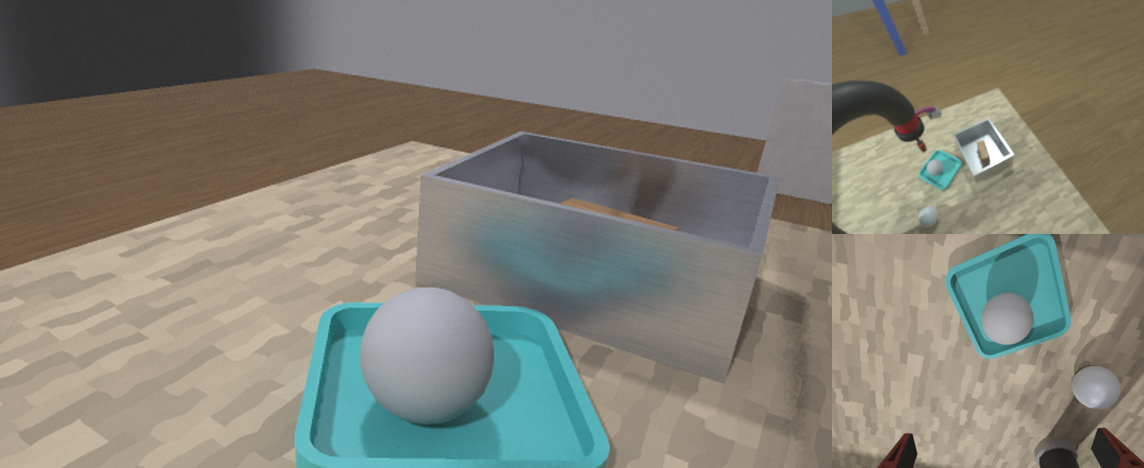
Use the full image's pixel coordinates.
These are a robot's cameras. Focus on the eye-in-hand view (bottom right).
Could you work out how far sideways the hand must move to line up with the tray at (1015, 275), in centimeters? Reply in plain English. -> The horizontal offset in the image from the tool tip to the tray at (1015, 275) is 3.5 cm right.
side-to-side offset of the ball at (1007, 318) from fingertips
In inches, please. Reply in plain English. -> I need to move sideways to line up with the ball at (1007, 318), and the move is 0.7 in right.
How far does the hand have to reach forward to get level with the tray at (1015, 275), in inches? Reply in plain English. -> Counting only the direction the gripper points, the tray at (1015, 275) is ahead of the jaw tips by 8.5 in.
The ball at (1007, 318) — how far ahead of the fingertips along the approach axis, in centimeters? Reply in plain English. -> In the pointing direction, the distance still to close between the jaws and the ball at (1007, 318) is 15.2 cm.
